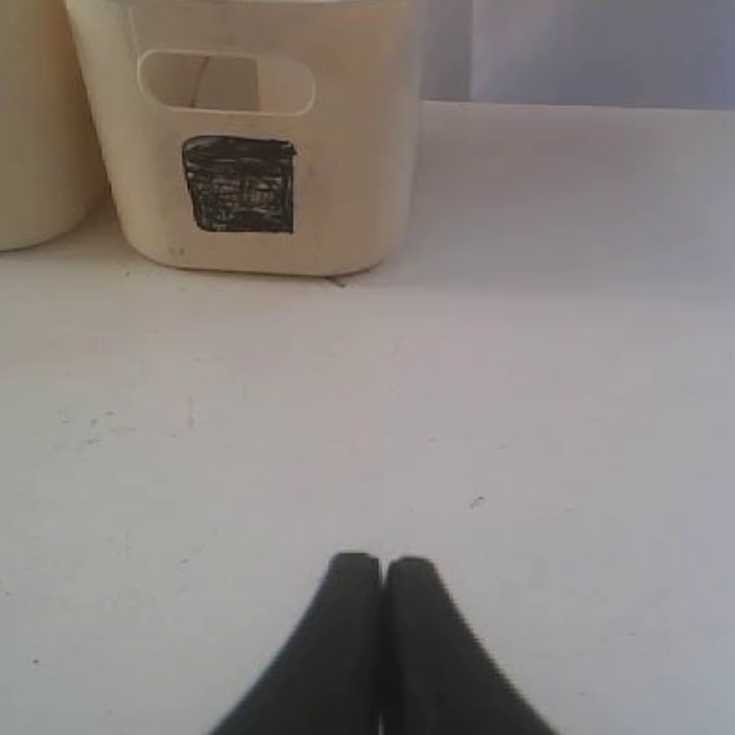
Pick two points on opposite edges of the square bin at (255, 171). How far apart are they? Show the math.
Actual size ~ 15.8 cm
Edges: (95, 120), (418, 120)
Apparent size = 418 - 95 = 323 px
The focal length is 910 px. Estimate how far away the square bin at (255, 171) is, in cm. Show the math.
Distance from the camera = focal length * actual size / apparent size = 910 * 15.8 / 323 = 44.5 cm
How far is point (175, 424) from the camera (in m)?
0.388
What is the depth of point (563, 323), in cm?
44.3
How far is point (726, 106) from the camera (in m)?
0.758
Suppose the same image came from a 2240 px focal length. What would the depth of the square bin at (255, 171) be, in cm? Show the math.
Distance from the camera = focal length * actual size / apparent size = 2240 * 15.8 / 323 = 109.6 cm
